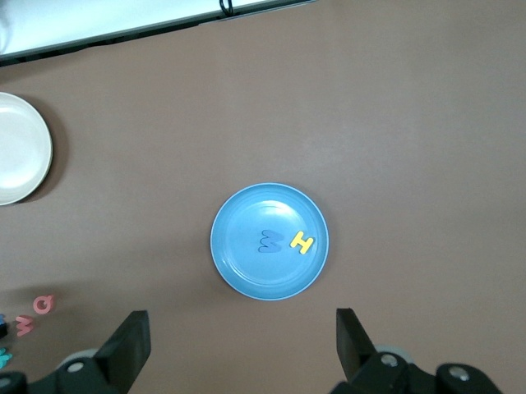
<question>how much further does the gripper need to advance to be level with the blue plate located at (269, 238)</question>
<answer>approximately 37.9 centimetres</answer>
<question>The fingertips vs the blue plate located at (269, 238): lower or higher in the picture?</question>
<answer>lower</answer>
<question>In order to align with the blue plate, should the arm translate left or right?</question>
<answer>right</answer>
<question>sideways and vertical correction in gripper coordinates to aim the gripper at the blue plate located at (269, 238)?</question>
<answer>right by 2.2 centimetres / down by 5.3 centimetres</answer>
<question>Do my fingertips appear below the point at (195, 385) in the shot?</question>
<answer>no</answer>
